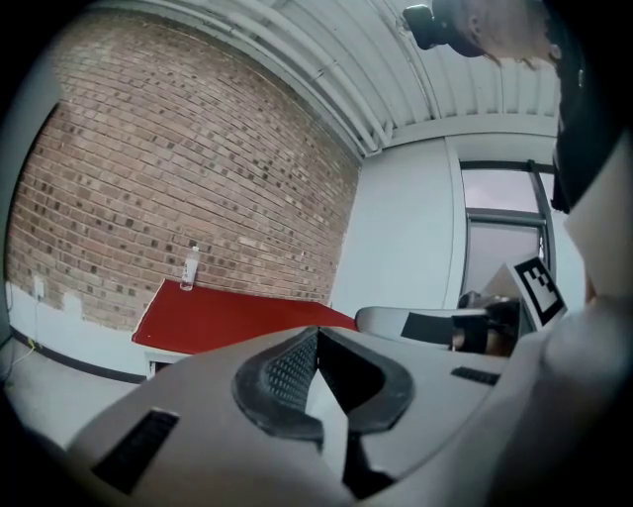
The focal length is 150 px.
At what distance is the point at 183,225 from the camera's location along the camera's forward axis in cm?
66.3

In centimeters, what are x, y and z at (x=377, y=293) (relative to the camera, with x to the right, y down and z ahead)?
(56.3, 37.3, 127.2)

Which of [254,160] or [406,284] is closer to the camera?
[254,160]

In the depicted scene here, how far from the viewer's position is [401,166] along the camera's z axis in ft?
4.63

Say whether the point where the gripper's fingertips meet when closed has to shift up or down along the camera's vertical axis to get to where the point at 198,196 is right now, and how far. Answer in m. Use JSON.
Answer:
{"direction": "up", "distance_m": 0.373}

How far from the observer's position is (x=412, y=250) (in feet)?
3.81

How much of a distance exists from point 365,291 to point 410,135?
1.79m

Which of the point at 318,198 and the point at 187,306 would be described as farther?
the point at 318,198

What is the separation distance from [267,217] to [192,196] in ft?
1.63

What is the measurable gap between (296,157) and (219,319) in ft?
4.05

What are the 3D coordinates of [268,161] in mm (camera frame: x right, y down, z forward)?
(-339, -659, 963)

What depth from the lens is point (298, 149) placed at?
43.93 inches

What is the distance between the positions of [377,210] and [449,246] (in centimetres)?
78.6

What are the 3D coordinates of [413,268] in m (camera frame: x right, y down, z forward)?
(0.828, 0.137, 1.117)

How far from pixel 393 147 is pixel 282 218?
1.69 m

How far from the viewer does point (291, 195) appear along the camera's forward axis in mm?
1131

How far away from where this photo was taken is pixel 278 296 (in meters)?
1.14

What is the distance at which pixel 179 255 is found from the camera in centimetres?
66.3

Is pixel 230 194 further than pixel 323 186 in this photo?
No

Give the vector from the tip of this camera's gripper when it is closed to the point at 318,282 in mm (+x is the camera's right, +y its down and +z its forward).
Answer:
(29, 244, 1340)

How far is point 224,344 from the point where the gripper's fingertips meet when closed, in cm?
43.9

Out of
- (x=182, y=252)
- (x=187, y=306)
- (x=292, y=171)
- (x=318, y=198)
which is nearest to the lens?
(x=187, y=306)

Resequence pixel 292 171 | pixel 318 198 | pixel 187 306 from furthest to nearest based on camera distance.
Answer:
1. pixel 318 198
2. pixel 292 171
3. pixel 187 306

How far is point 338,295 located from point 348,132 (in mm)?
1735

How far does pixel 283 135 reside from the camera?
1003mm

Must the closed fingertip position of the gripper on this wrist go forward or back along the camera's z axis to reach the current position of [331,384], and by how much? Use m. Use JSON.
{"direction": "back", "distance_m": 0.026}

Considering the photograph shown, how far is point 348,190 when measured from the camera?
1.64 metres
